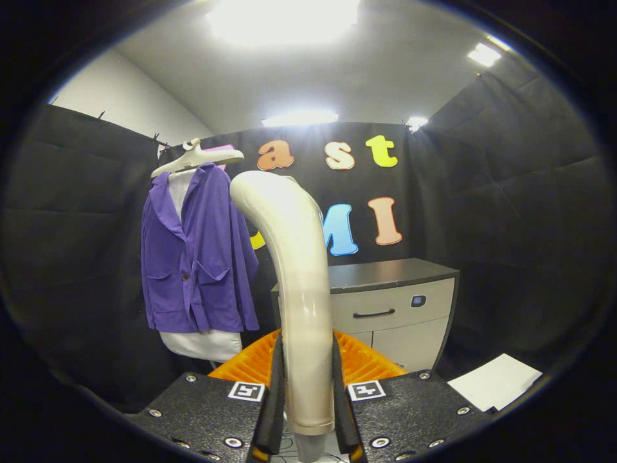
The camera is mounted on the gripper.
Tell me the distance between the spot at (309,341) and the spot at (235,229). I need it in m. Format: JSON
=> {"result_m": 0.519}
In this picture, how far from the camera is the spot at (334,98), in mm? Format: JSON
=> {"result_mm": 2324}
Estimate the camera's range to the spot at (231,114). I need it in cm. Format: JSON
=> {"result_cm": 255.0}
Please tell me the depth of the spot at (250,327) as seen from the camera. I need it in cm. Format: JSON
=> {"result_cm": 52.0}
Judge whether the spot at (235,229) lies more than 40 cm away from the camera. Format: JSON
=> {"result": true}
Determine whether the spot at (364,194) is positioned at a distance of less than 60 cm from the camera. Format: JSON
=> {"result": false}
